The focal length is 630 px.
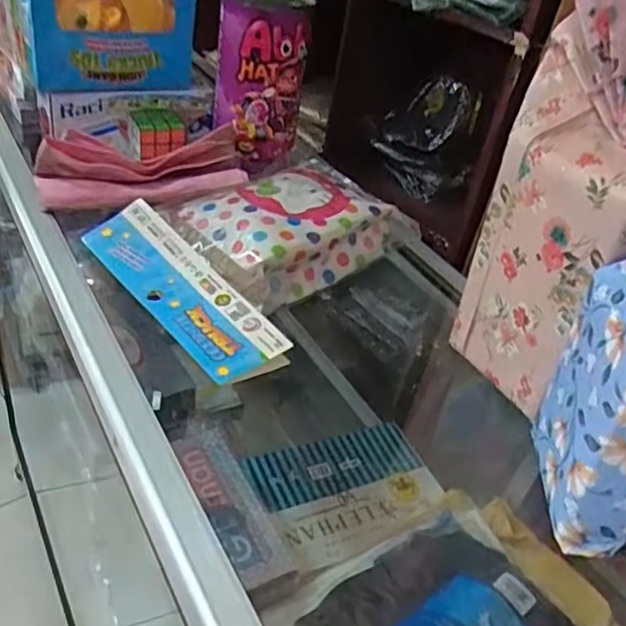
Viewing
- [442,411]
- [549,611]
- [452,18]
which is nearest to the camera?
[549,611]

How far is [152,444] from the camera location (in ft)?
1.395

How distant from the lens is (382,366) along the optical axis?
47.78 inches

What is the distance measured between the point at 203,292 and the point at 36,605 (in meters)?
1.278

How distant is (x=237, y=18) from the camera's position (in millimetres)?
669

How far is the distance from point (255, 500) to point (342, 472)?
0.175 meters

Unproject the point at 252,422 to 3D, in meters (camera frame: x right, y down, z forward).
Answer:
(-0.134, 0.242, 1.398)

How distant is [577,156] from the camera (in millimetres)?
428

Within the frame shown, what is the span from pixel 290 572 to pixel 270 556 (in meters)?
0.022

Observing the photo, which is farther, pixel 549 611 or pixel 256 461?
pixel 256 461

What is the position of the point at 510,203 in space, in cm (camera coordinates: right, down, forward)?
(14.7, -8.1, 47.0)

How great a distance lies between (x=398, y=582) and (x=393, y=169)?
2.460ft

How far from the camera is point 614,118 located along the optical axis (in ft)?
1.469

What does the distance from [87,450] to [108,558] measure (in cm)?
28.5

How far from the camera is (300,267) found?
56.7 cm

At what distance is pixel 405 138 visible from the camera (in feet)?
3.855

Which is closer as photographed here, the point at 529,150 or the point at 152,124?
the point at 529,150

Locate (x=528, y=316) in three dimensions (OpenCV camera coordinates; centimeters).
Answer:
(16.5, 0.3, 48.3)

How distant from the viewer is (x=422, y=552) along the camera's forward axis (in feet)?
1.828

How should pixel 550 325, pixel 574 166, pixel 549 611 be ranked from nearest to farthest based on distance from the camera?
pixel 574 166 → pixel 550 325 → pixel 549 611

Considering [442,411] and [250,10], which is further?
[442,411]

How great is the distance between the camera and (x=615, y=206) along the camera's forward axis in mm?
402

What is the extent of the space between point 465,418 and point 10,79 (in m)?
0.860
